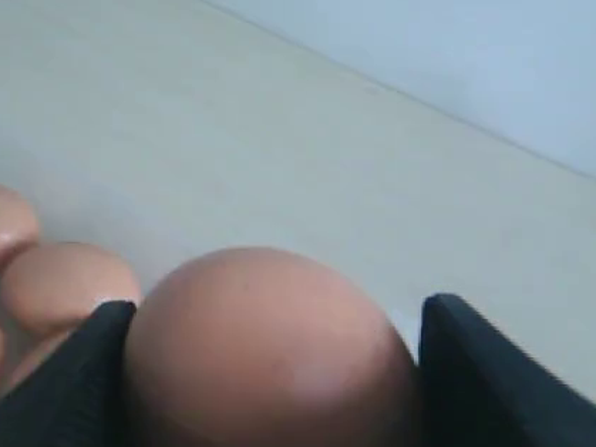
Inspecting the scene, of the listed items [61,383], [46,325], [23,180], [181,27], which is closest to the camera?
[61,383]

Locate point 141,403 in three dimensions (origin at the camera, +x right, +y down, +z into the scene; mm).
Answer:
(-22, 25, 102)

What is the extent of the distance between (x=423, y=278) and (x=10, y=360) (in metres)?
0.20

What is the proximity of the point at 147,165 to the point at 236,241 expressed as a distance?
7.6cm

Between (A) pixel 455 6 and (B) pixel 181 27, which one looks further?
(B) pixel 181 27

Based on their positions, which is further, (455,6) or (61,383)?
(455,6)

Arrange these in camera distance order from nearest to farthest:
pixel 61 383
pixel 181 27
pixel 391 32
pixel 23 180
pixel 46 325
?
pixel 61 383 → pixel 46 325 → pixel 23 180 → pixel 391 32 → pixel 181 27

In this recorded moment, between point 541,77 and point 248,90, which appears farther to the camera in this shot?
point 248,90

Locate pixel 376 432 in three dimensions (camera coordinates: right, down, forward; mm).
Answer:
(11, 29, 102)

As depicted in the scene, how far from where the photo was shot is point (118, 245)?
0.36m

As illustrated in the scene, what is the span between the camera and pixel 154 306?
109 millimetres

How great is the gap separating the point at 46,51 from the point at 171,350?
0.41 metres

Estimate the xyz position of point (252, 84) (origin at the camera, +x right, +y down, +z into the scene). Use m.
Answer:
(-0.031, -0.093, 0.465)

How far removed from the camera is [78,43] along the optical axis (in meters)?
0.47

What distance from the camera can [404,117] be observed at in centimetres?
46.1

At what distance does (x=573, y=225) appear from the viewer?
410 mm

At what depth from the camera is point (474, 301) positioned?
364 millimetres

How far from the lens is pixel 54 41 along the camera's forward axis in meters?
0.47

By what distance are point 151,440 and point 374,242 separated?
0.942 ft

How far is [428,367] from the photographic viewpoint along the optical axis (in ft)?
0.38

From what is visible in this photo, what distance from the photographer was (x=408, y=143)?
1.455ft

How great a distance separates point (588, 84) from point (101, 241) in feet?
0.91

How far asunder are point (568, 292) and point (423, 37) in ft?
0.56
